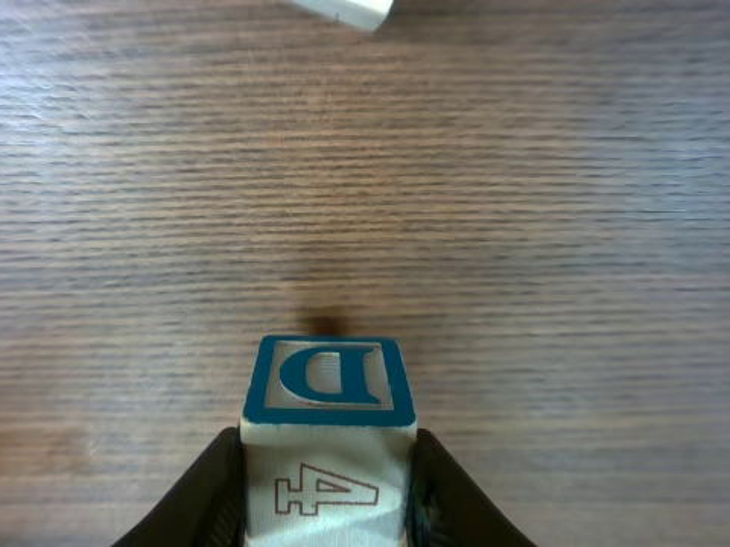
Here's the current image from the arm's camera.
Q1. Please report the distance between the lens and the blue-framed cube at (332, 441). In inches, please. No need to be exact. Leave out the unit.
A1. 3

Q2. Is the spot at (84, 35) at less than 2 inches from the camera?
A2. No

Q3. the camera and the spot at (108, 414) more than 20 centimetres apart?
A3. No

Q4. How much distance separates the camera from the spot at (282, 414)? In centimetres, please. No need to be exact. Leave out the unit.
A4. 8

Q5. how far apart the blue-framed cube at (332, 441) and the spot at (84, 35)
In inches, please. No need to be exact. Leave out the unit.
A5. 4

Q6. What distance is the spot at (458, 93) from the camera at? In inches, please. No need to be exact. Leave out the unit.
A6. 4

